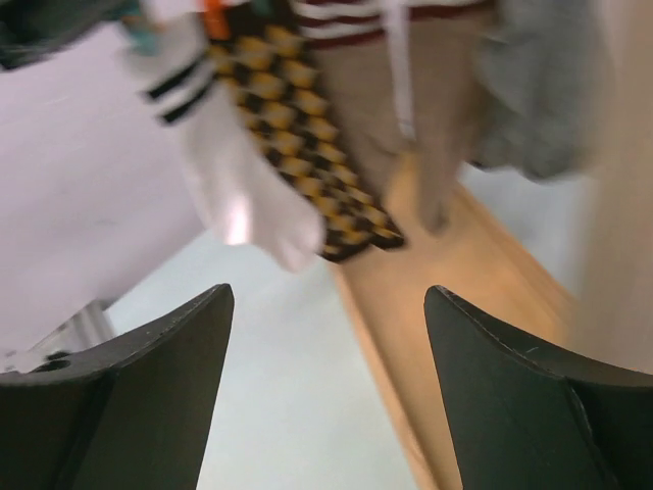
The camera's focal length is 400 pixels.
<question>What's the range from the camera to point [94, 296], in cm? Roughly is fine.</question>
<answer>Roughly 80 centimeters from the viewpoint.</answer>
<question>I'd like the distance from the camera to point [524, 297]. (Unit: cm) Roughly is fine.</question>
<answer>I'd say 49 centimeters.</answer>
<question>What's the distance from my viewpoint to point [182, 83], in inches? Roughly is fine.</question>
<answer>Its depth is about 12 inches.</answer>
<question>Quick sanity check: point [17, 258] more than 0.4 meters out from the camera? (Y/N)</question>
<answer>Y.</answer>
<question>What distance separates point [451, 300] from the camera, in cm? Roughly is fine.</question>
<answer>About 12 centimeters from the camera.</answer>
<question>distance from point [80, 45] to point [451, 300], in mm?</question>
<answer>Just about 738 millimeters.</answer>
